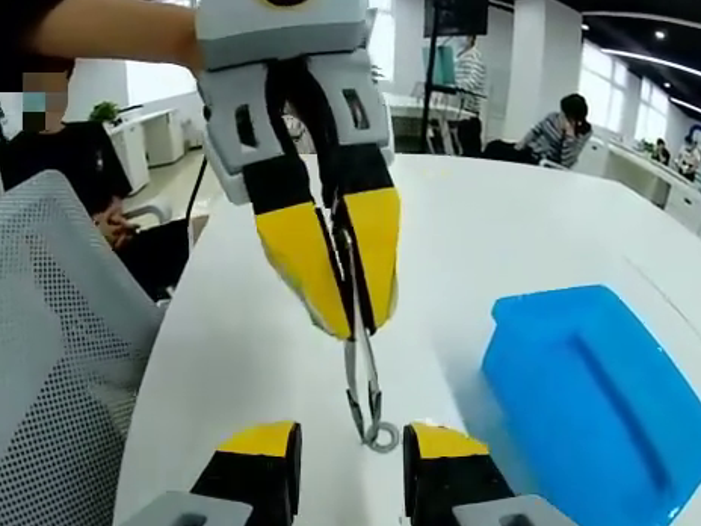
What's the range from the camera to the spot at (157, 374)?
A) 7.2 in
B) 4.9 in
A)

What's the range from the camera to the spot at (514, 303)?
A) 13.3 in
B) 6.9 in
B)

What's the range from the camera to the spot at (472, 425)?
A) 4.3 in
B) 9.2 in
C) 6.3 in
C)

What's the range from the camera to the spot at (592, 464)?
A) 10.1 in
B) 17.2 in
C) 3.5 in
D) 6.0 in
C)

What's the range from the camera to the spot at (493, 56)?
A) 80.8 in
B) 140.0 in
B)

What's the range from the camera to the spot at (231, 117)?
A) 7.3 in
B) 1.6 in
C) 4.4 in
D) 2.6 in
C)

